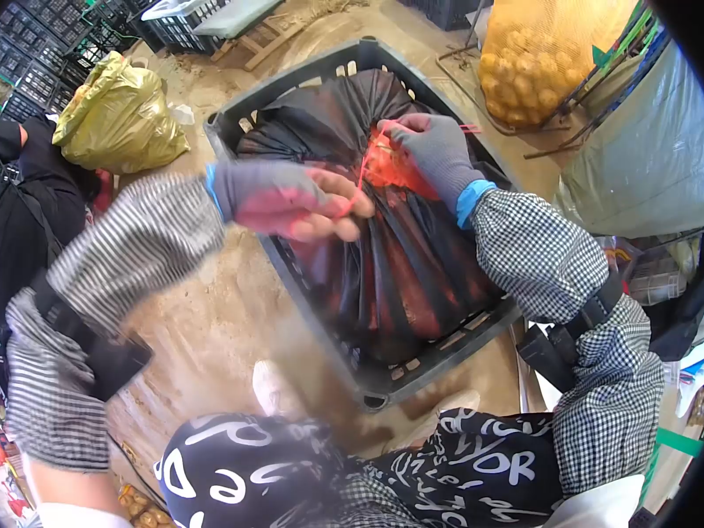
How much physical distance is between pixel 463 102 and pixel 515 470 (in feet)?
2.77

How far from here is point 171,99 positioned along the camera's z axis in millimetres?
732

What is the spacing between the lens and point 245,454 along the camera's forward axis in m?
0.15

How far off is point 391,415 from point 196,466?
518 millimetres

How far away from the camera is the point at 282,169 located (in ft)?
0.76

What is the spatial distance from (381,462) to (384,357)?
215 mm

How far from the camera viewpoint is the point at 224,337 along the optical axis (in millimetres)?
590

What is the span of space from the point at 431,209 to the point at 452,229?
3.5cm

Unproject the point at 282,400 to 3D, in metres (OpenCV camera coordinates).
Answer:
(-0.142, 0.286, 0.506)

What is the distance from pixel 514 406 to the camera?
53.9 centimetres

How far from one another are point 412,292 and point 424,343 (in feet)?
0.24

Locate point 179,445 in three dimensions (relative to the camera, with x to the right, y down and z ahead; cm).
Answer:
(-12.2, 13.3, 13.4)

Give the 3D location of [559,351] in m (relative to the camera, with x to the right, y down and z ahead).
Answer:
(0.182, 0.074, 0.175)

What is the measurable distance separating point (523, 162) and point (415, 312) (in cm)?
62.8

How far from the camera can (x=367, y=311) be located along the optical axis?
0.32 metres

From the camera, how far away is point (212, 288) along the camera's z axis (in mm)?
605

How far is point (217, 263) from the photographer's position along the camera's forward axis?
60.8cm

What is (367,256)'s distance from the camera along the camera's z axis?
0.30m
